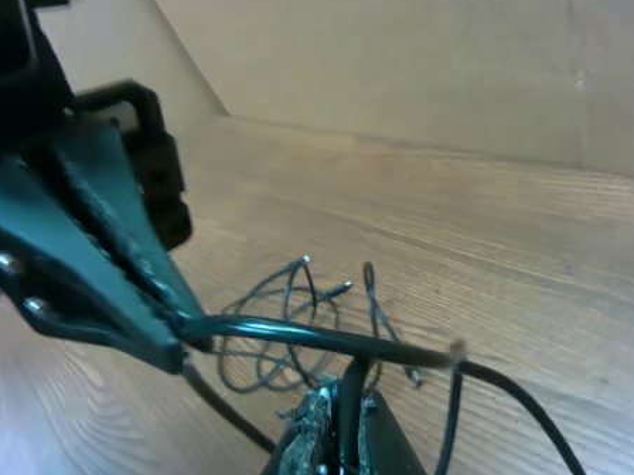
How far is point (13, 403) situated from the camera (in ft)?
2.383

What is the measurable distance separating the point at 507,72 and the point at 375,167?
0.830 ft

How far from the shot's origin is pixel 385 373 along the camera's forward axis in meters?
0.457

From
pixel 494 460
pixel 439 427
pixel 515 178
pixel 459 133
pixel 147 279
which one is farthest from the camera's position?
pixel 459 133

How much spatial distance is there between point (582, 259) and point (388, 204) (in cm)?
26.5

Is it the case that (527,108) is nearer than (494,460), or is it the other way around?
(494,460)

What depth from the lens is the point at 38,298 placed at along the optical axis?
0.519 ft

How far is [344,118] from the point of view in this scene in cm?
78.1

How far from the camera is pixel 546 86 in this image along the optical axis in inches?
18.51

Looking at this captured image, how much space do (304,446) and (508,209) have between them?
513 millimetres

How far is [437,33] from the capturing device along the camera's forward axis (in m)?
0.519

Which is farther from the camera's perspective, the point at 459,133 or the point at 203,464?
the point at 459,133

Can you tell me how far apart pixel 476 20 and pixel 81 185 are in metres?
0.462

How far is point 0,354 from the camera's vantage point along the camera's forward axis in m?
0.850

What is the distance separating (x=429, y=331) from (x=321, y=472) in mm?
426

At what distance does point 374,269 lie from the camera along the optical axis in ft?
1.840

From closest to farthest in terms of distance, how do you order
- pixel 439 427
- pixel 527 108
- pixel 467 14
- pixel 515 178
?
1. pixel 439 427
2. pixel 467 14
3. pixel 527 108
4. pixel 515 178

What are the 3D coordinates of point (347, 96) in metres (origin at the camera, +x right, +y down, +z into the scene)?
(0.050, -0.225, 0.733)

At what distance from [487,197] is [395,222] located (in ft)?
0.395

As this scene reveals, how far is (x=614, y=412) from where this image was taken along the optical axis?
13.30 inches

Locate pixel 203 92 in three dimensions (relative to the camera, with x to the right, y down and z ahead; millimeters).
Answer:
(-264, -341, 1107)

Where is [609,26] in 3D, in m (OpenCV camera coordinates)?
(0.259, -0.188, 0.385)

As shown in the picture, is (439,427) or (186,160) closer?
(439,427)
